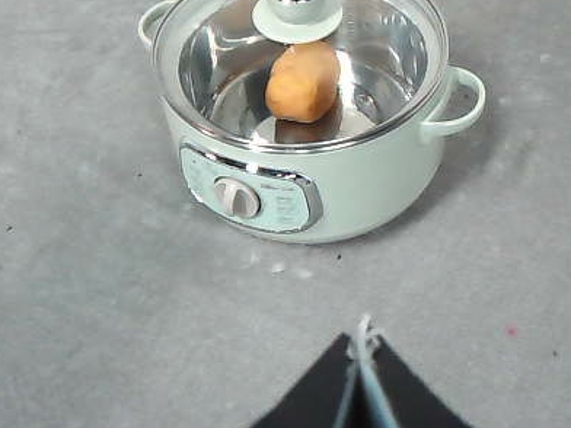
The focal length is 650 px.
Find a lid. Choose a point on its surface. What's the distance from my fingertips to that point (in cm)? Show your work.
Where the fingertips would meet: pixel (370, 378), depth ≈ 12.3 cm
Lid: pixel (385, 19), depth ≈ 57.8 cm
Forward = object depth − fingertip depth = 57.8 − 12.3 = 45.5 cm
Right of the fingertips ≈ 1.6 cm
Down from the fingertips ≈ -20.7 cm
Straight-line distance = √(forward² + right² + down²) = √(45.5² + 1.6² + (-20.7)²) = 50.0 cm
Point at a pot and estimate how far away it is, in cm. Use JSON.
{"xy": [325, 187], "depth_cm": 49.7}
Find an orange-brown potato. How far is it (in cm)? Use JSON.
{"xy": [299, 80], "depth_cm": 56.0}
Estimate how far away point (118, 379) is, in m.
0.507
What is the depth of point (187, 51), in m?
0.565
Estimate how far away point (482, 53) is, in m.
0.722
